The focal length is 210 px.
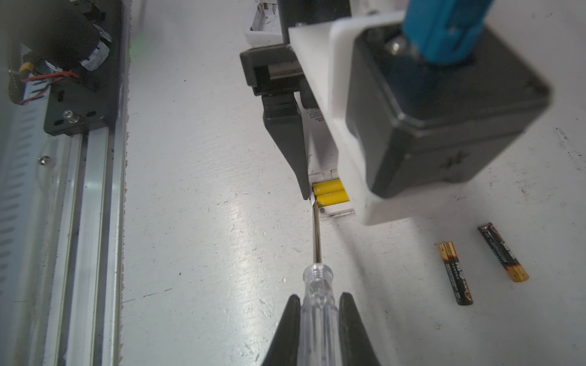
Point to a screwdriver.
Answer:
(316, 234)

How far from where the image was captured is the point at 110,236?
18.9cm

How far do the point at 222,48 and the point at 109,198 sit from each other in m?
0.201

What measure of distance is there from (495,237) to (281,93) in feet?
0.613

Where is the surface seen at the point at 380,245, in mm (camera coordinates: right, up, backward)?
(56, -41, -171)

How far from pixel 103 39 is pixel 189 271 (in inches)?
10.89

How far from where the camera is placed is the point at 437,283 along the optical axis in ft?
0.524

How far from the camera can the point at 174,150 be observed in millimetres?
212

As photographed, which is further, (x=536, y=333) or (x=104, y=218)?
(x=104, y=218)

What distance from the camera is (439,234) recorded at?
0.171 m

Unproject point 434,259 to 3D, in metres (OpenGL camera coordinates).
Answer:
(0.098, -0.050, -0.165)

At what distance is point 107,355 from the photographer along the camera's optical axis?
0.526ft

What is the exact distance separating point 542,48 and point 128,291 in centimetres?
46.9

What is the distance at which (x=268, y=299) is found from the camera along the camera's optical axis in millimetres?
164

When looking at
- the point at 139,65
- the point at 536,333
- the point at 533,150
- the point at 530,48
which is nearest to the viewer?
the point at 536,333

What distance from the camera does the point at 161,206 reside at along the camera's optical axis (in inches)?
7.65

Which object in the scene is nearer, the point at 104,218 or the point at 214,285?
the point at 214,285

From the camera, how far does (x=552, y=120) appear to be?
0.196 meters
